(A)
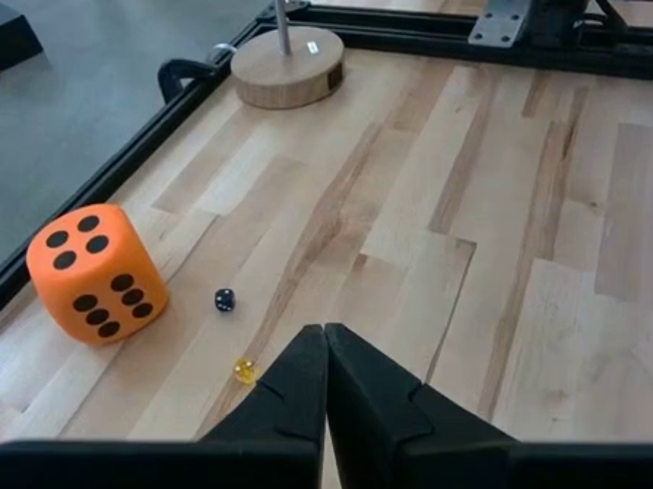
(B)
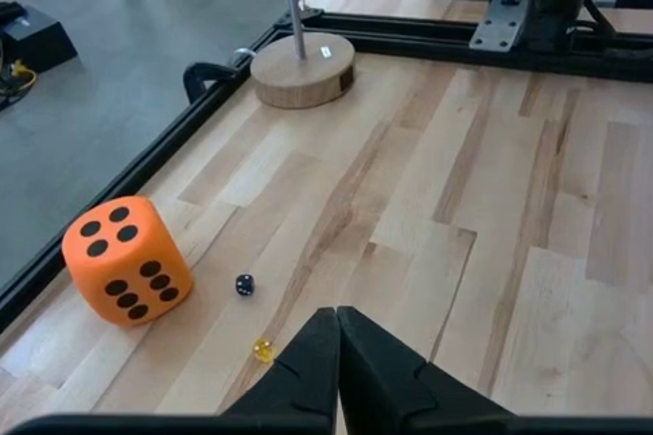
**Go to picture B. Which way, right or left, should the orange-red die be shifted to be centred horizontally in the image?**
Right.

